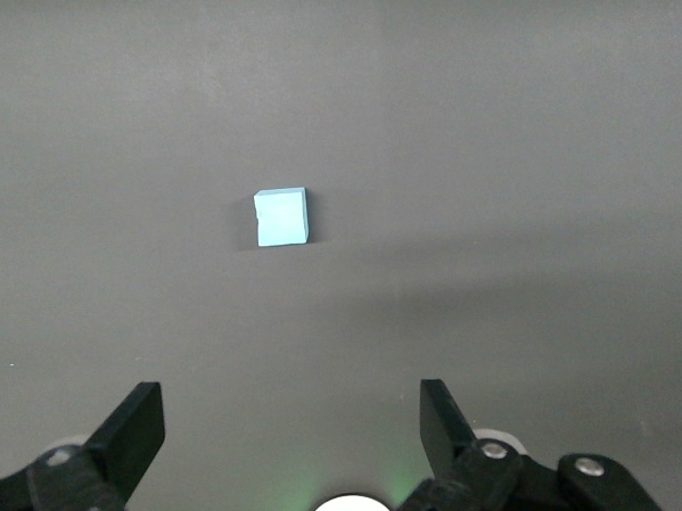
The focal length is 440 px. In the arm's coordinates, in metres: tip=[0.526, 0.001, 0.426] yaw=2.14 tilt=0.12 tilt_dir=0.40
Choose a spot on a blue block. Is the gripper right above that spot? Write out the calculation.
Blue block: pixel (280, 208)
Spot straight below the gripper: (320, 221)
Error right in the picture ≈ -0.045 m
Error up in the picture ≈ 0.025 m
Picture right, in the arm's axes = (cos(yaw), sin(yaw)) = (cos(2.14), sin(2.14)) = (-0.539, 0.842)
Picture up, in the arm's axes = (-sin(yaw), cos(yaw)) = (-0.842, -0.539)
Move = error right × picture right + error up × picture up = -0.045 × (-0.539, 0.842) + 0.025 × (-0.842, -0.539) = (0.003, -0.051) m
New position = tip + move = (0.526, 0.001) + (0.003, -0.051) = (0.529, -0.050) m
Length of the move = √(0.003² + (-0.051)²) = 0.051 m
Lined up (within 0.02 m)? 0.051 ≥ 0.02, so no
